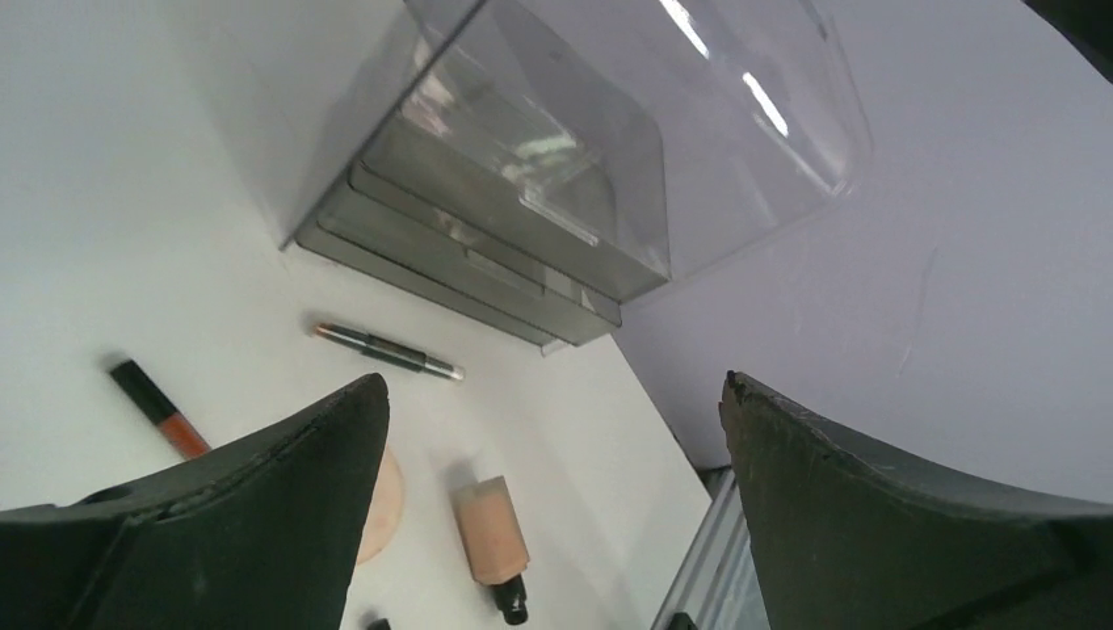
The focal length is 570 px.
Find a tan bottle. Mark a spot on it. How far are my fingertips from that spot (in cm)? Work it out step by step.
Where the fingertips would meet: pixel (553, 384), depth ≈ 14.9 cm
Tan bottle: pixel (490, 532), depth ≈ 39.6 cm
Forward = object depth - fingertip depth = 39.6 - 14.9 = 24.7 cm
Right of the fingertips ≈ -4.7 cm
Down from the fingertips ≈ 13.4 cm
Distance = sqrt(forward^2 + right^2 + down^2) = sqrt(24.7^2 + (-4.7)^2 + 13.4^2) = 28.5 cm
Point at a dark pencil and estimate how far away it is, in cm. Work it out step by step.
Location: (387, 351)
Opposite edges: (314, 327), (464, 376)
Size in the image = sqrt((464 - 314)^2 + (376 - 327)^2) = 158 px
Physical size ≈ 11.9 cm
Distance = focal length * physical size / size in the image = 570 * 11.9 / 158 = 42.9 cm
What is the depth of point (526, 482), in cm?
46.9
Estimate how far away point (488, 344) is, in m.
0.498
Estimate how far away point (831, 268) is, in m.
0.551
